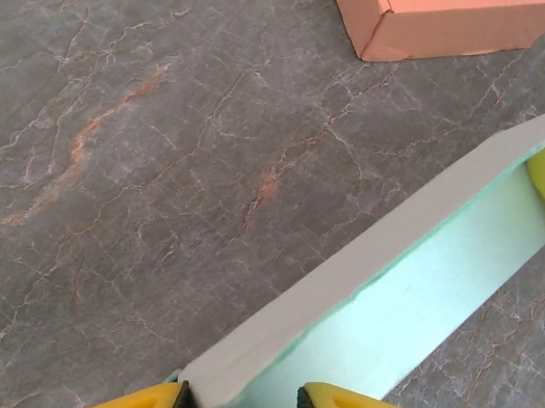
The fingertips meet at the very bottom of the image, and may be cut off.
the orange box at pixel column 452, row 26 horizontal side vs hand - right
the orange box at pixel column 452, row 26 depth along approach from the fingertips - 25 cm
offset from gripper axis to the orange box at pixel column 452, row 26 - 14 cm to the right; 9 cm up
